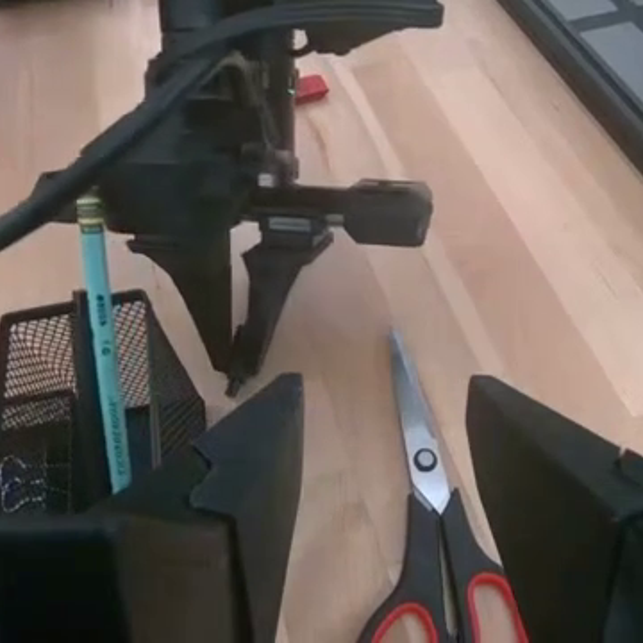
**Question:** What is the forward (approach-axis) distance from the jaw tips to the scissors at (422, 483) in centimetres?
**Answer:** 12.9

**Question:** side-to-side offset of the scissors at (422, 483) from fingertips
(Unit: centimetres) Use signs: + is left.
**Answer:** -3.2

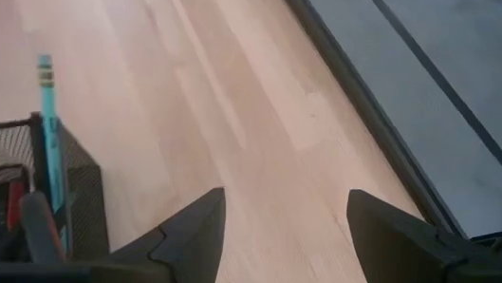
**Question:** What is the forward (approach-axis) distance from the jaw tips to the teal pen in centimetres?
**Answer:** 11.0

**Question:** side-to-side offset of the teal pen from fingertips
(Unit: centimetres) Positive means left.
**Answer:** +15.6

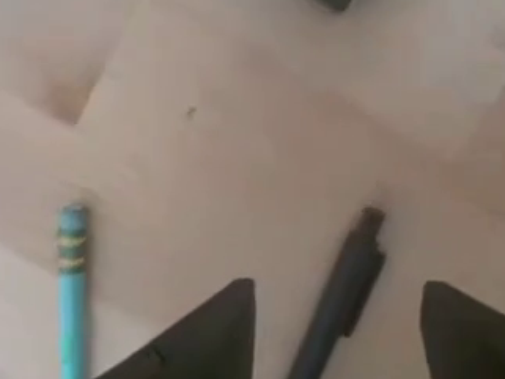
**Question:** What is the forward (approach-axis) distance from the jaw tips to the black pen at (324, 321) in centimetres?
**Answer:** 3.5

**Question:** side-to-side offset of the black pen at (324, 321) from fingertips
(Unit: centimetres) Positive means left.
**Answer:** +0.3

